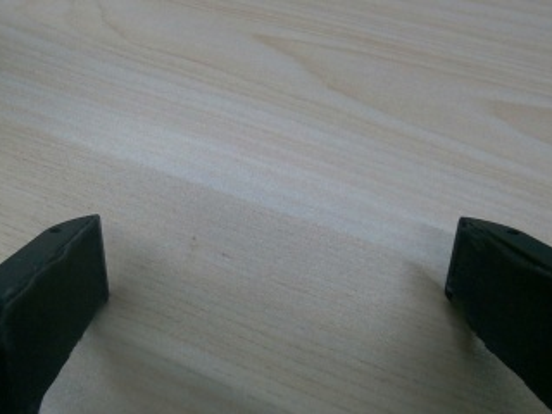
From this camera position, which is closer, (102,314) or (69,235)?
(69,235)

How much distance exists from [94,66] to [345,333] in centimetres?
12.5

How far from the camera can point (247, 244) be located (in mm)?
106

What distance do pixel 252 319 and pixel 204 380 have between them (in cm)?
1.8

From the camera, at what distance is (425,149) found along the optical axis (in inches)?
4.94

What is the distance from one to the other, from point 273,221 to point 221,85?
5.6cm

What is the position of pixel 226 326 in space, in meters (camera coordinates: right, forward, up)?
(-0.013, 0.095, -0.031)

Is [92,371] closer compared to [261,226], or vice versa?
[92,371]

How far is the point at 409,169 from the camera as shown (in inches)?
4.78

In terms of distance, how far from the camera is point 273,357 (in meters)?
0.092

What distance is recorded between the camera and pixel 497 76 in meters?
0.143

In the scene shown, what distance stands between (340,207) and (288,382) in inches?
1.98

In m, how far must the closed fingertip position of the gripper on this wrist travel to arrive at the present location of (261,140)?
0.030

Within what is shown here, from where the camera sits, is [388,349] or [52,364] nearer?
[52,364]

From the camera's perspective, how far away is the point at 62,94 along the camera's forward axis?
12.6cm

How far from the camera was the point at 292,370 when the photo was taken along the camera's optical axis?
9.1 centimetres

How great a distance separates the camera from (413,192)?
4.62 inches

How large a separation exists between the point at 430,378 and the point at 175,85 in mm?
118

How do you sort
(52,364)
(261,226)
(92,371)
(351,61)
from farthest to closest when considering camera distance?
(351,61)
(261,226)
(92,371)
(52,364)

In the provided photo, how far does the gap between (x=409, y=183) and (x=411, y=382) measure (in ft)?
0.185

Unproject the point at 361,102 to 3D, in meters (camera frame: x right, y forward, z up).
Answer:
(0.029, 0.133, 0.036)

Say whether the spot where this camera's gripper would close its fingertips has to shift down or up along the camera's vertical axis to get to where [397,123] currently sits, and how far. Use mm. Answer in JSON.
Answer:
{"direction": "up", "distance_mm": 35}

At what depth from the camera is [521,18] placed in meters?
0.160

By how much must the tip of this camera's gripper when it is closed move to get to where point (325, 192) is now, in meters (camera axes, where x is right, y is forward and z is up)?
(0.016, 0.002, 0.011)

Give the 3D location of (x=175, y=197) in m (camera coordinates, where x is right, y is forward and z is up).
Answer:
(-0.030, 0.111, 0.003)

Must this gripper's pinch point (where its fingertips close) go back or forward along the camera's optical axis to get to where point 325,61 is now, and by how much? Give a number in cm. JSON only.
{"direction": "forward", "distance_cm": 2.9}

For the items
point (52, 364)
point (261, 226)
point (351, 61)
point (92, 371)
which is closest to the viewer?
point (52, 364)
